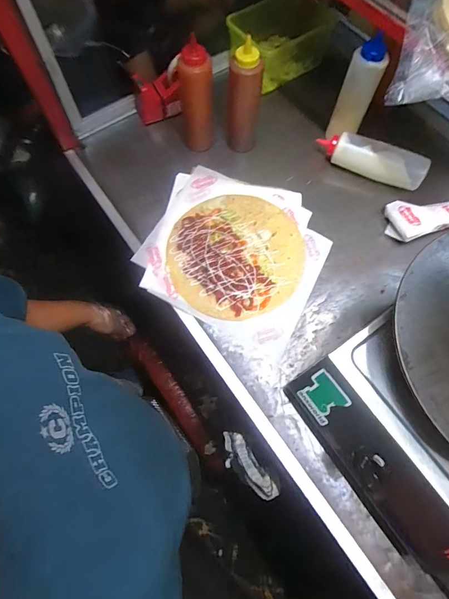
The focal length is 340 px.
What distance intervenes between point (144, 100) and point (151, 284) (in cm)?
42.6

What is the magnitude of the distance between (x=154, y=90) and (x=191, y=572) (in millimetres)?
1583

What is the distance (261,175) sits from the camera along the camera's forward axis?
0.70m

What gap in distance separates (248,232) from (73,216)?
1284mm

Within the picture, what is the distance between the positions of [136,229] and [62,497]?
499 mm

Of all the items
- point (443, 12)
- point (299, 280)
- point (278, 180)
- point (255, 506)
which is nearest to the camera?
point (443, 12)

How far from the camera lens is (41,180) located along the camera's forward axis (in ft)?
4.51

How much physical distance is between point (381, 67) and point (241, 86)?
243mm

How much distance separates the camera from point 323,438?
481 mm

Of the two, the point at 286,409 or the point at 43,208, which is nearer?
the point at 286,409

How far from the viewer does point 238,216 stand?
0.65m

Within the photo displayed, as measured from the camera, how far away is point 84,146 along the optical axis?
2.404 feet

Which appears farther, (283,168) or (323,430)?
(283,168)

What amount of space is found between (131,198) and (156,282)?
0.740ft

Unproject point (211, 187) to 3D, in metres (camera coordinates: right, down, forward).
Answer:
(-0.026, -0.225, 0.676)

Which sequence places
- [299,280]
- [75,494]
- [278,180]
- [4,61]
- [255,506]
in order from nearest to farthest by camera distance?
[75,494], [299,280], [278,180], [4,61], [255,506]

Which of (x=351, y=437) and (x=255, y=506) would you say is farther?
(x=255, y=506)

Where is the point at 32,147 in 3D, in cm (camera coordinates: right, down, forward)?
(-69.4, -54.9, 120.5)

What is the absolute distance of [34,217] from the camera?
5.144 ft

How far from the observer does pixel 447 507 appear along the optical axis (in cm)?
38.9

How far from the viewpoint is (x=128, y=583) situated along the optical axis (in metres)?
0.26

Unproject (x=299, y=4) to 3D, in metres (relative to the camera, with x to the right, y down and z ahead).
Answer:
(0.180, -0.706, 0.797)

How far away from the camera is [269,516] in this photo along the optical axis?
4.597ft
